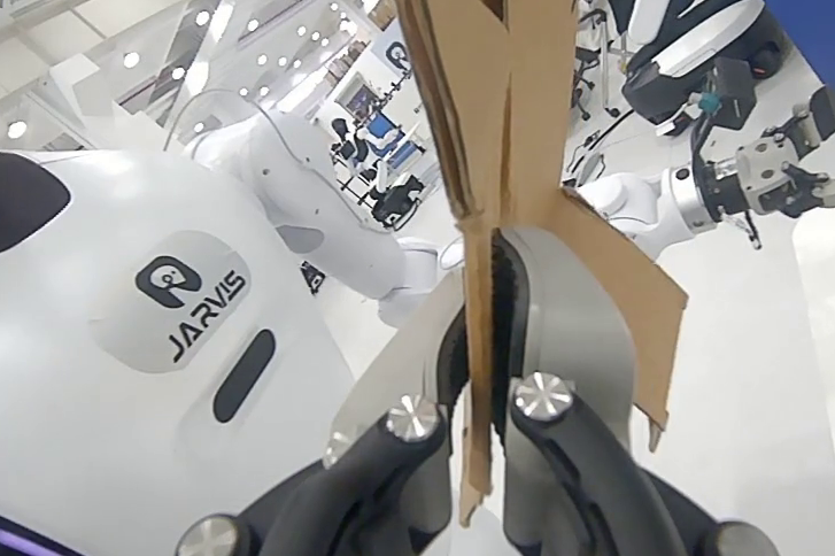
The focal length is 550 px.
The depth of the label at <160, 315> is 0.31 meters.
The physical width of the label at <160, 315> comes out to 0.06 meters.
